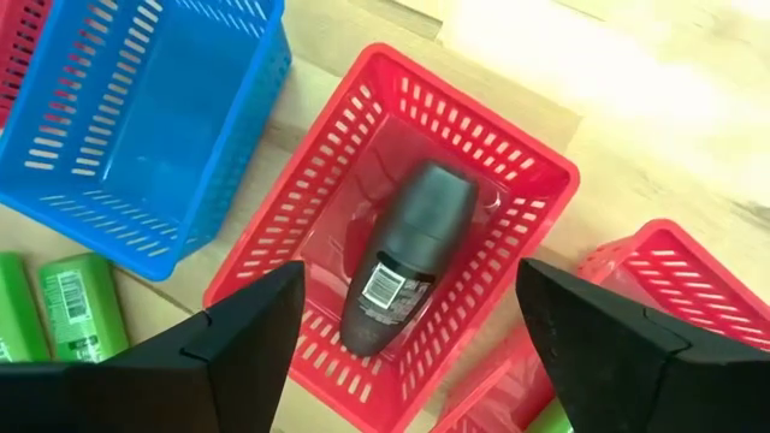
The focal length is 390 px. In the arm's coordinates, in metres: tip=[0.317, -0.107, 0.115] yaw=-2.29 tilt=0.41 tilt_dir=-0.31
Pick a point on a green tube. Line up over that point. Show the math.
Green tube: pixel (78, 288)
Going straight down, the gripper lands at: (432, 255)
Gap right in the image ≈ -0.209 m
Gap up in the image ≈ -0.025 m
Image right, in the arm's axes = (cos(yaw), sin(yaw)) = (cos(-2.29), sin(-2.29)) = (-0.659, -0.752)
Image up, in the arm's axes = (-sin(yaw), cos(yaw)) = (0.752, -0.659)
Move = gap right · image right + gap up · image up = -0.209 · (-0.659, -0.752) + (-0.025) · (0.752, -0.659) = (0.119, 0.174) m
Target = tip + move = (0.317, -0.107) + (0.119, 0.174) = (0.436, 0.067) m
Distance to move = √(0.119² + 0.174²) = 0.211 m
Lined up before moving (within 0.02 m)? 0.211 ≥ 0.02, so no
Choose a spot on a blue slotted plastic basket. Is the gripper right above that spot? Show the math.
Blue slotted plastic basket: pixel (157, 76)
Going straight down, the gripper lands at: (432, 255)
Gap right in the image ≈ -0.175 m
Gap up in the image ≈ 0.107 m
Image right, in the arm's axes = (cos(yaw), sin(yaw)) = (cos(-2.29), sin(-2.29)) = (-0.659, -0.752)
Image up, in the arm's axes = (-sin(yaw), cos(yaw)) = (0.752, -0.659)
Move = gap right · image right + gap up · image up = -0.175 · (-0.659, -0.752) + 0.107 · (0.752, -0.659) = (0.196, 0.061) m
Target = tip + move = (0.317, -0.107) + (0.196, 0.061) = (0.513, -0.046) m
Distance to move = √(0.196² + 0.061²) = 0.205 m
Lined up (within 0.02 m)? 0.205 ≥ 0.02, so no
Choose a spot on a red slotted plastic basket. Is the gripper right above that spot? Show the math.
Red slotted plastic basket: pixel (653, 266)
Going straight down, the gripper lands at: (432, 255)
Gap right in the image ≈ 0.109 m
Gap up in the image ≈ -0.006 m
Image right, in the arm's axes = (cos(yaw), sin(yaw)) = (cos(-2.29), sin(-2.29)) = (-0.659, -0.752)
Image up, in the arm's axes = (-sin(yaw), cos(yaw)) = (0.752, -0.659)
Move = gap right · image right + gap up · image up = 0.109 · (-0.659, -0.752) + (-0.006) · (0.752, -0.659) = (-0.076, -0.078) m
Target = tip + move = (0.317, -0.107) + (-0.076, -0.078) = (0.241, -0.185) m
Distance to move = √((-0.076)² + (-0.078)²) = 0.109 m
Lined up (within 0.02 m)? 0.109 ≥ 0.02, so no
